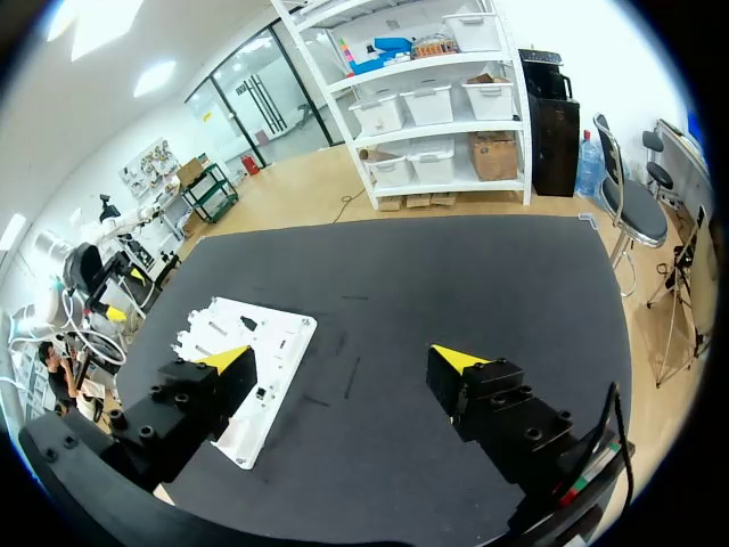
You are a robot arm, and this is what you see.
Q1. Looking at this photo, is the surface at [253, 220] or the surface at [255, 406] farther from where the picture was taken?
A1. surface at [253, 220]

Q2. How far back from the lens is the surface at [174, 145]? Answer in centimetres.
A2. 294.2

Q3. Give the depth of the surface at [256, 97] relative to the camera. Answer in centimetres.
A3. 275.6

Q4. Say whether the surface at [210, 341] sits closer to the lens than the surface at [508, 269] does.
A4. No

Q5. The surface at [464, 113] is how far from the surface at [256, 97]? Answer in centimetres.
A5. 310.6

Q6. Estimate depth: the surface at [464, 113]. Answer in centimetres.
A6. 111.4

